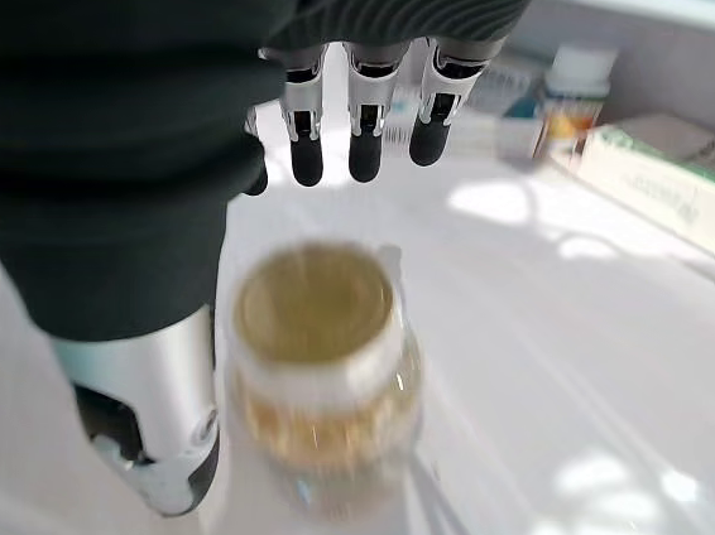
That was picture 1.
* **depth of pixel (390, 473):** 5.7 in.
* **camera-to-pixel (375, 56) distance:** 4.7 in.
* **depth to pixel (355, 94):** 5.4 in.
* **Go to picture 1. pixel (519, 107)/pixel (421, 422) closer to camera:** Pixel (421, 422).
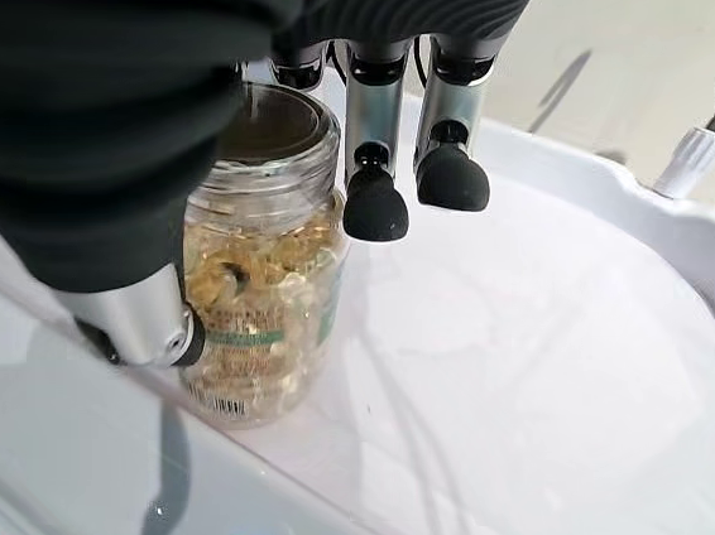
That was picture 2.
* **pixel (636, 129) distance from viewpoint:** 22.0 in.
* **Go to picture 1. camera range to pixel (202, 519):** 5.4 in.
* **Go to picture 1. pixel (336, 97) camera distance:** 12.1 in.
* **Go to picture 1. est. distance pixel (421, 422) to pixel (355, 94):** 5.1 in.
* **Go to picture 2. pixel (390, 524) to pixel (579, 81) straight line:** 25.2 in.
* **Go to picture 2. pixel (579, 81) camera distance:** 22.2 in.
